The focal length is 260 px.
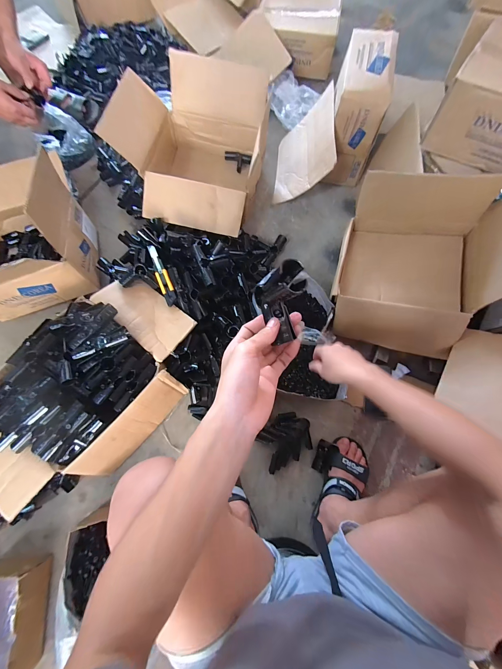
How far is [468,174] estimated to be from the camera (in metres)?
0.65

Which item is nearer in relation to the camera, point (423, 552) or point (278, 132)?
point (423, 552)

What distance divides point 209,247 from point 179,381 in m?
0.39

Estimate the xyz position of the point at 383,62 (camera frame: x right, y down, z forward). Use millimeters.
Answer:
(380, -781, 733)

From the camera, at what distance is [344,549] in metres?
0.44

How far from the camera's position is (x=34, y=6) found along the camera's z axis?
1.23 meters

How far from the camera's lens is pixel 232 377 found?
0.870 feet

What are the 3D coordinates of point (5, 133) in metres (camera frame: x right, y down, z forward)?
(-0.847, -0.694, 0.881)

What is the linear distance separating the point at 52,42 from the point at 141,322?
1.51 meters

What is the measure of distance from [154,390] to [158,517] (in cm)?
41.9

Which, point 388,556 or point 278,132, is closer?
point 388,556

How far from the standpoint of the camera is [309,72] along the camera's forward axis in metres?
1.11

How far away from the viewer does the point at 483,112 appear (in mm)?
552

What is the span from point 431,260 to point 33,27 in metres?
1.95

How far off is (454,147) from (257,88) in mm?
608

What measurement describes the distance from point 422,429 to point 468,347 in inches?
16.41

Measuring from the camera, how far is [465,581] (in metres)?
0.32

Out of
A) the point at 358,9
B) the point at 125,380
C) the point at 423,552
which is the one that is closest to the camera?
the point at 423,552

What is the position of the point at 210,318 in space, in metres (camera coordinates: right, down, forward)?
(-0.115, -0.044, 0.727)

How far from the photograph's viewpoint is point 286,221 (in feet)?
3.05

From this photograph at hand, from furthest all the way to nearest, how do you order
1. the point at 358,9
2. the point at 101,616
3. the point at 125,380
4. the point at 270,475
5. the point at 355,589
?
the point at 358,9, the point at 270,475, the point at 125,380, the point at 355,589, the point at 101,616

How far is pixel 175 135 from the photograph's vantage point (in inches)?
35.70
